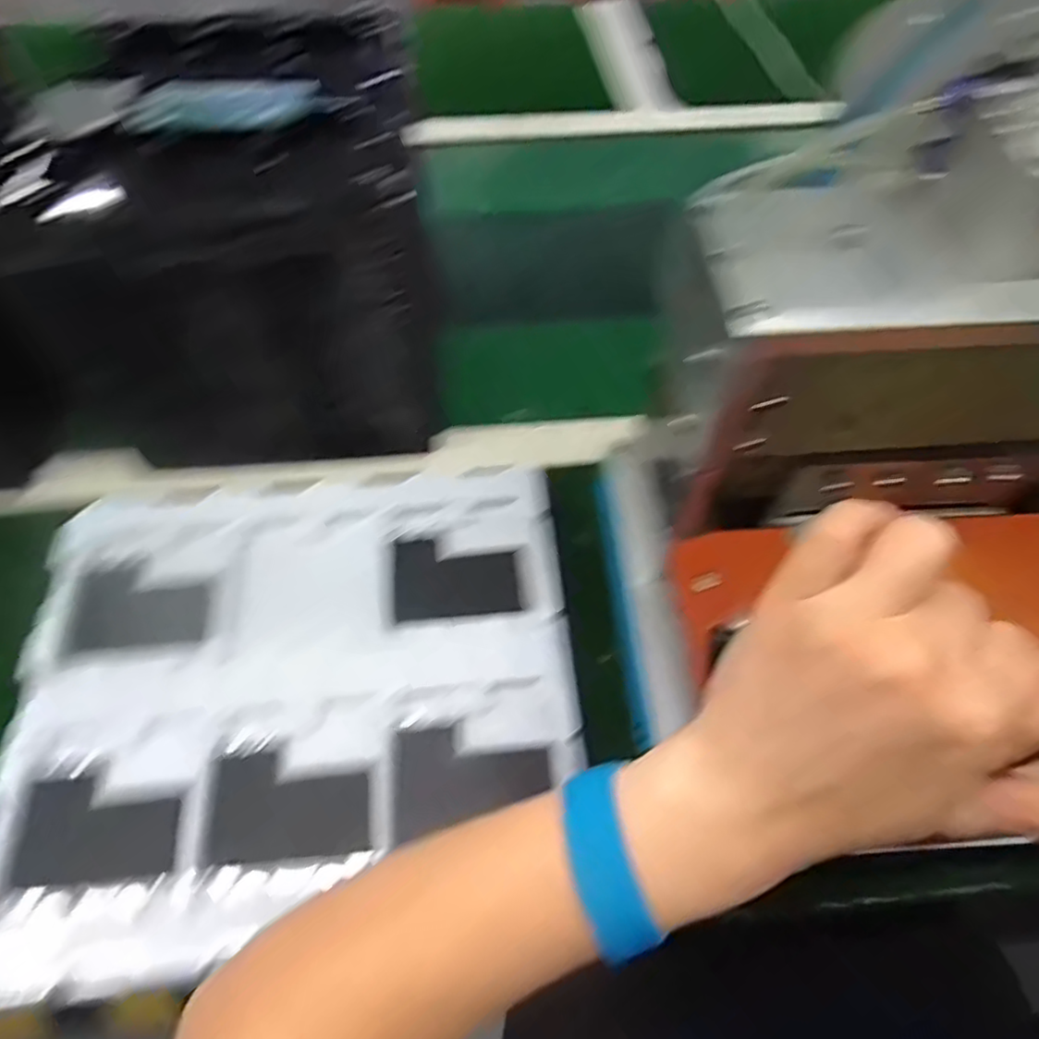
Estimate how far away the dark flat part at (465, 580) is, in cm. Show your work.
Edge pixels: (392, 583), (520, 572)
Physical size ≈ 8.4 cm
Apparent size = √((520 − 392)² + (583 − 572)²) = 128 px
Focal length ≈ 670 px
Depth = focal length × physical size / apparent size = 670 × 8.4 / 128 = 44.0 cm
